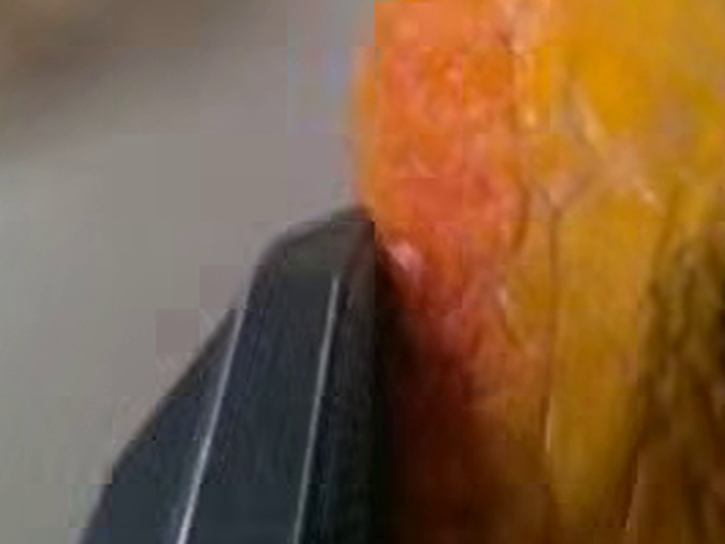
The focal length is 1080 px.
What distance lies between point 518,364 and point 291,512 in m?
0.02

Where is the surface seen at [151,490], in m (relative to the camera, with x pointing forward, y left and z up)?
(0.066, 0.012, -0.013)

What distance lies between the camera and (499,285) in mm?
76

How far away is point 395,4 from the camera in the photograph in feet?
0.28

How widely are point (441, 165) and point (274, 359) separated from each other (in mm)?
21

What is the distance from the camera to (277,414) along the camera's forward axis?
0.07 meters

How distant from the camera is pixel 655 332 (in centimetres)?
7.6

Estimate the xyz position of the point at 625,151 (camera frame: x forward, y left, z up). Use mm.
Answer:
(77, -19, 9)

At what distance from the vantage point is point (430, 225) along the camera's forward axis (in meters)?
0.08

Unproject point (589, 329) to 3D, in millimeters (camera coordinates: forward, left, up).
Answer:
(75, -16, -4)

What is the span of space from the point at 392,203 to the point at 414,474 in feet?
0.07

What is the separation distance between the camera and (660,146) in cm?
7.7

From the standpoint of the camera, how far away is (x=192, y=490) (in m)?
0.06

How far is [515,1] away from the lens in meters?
0.08

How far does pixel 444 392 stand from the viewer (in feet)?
0.25
